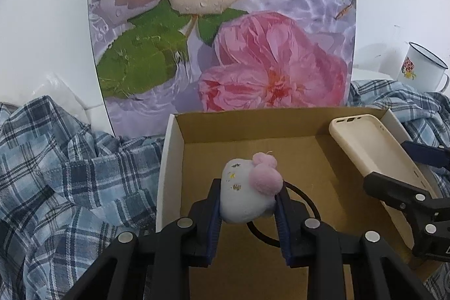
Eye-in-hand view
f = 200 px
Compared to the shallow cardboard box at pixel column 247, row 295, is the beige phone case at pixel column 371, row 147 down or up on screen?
Up
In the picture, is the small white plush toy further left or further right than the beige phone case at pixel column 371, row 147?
Left
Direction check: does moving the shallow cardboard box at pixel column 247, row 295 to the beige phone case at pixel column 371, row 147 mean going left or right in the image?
Right
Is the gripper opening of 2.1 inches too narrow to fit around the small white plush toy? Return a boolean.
False
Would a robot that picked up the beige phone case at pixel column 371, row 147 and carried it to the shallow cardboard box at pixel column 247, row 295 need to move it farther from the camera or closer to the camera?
Closer
